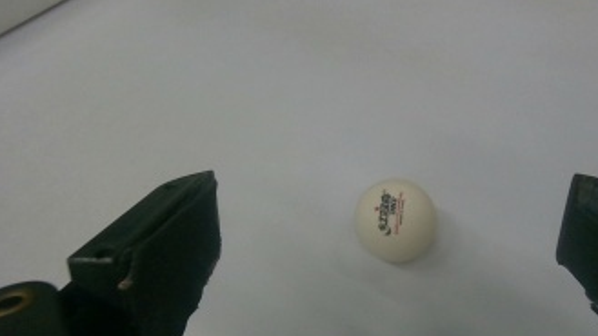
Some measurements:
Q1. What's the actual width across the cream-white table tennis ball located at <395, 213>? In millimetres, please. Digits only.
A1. 37

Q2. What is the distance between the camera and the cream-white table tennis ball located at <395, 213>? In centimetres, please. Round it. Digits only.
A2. 18

